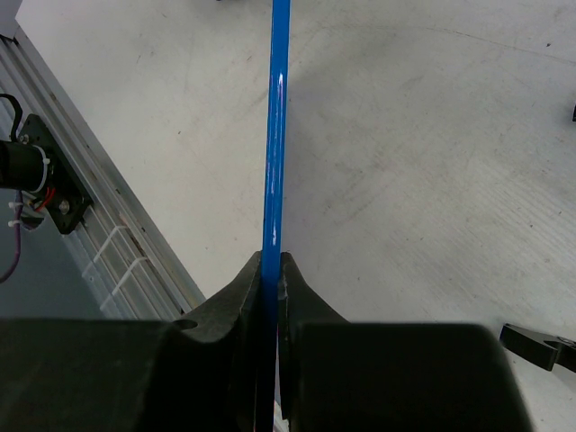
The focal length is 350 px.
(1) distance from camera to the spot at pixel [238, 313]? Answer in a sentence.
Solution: Its depth is about 8.5 centimeters.
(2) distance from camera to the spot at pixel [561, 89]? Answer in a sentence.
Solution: Its depth is about 22.6 centimeters.
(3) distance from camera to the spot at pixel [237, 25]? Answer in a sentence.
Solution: Its depth is about 35.3 centimeters.
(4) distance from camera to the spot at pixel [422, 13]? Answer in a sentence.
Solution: Its depth is about 26.8 centimeters.
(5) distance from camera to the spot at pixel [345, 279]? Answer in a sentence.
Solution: Its depth is about 28.9 centimeters.
